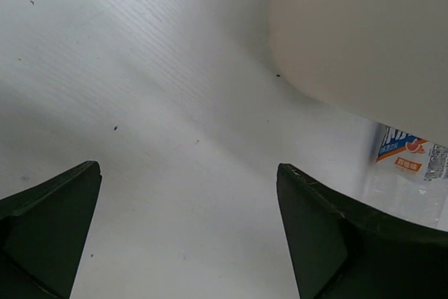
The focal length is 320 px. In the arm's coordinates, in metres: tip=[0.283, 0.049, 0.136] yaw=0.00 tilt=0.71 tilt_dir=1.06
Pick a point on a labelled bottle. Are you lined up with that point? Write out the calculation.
Labelled bottle: at (412, 169)
Spot straight below the gripper: (132, 115)
Gap right in the picture ≈ 0.280 m
Gap up in the picture ≈ -0.072 m
Picture right, in the arm's axes = (cos(yaw), sin(yaw)) = (cos(0.00), sin(0.00)) = (1.000, 0.000)
Picture up, in the arm's axes = (-sin(yaw), cos(yaw)) = (0.000, 1.000)
Move = gap right * picture right + gap up * picture up = 0.280 * (1.000, 0.000) + (-0.072) * (0.000, 1.000) = (0.280, -0.072) m
Goal = tip + move = (0.283, 0.049) + (0.280, -0.072) = (0.563, -0.023) m
Distance to move = sqrt(0.280^2 + (-0.072)^2) = 0.289 m
Lined up (within 0.02 m)? 0.289 >= 0.02, so no
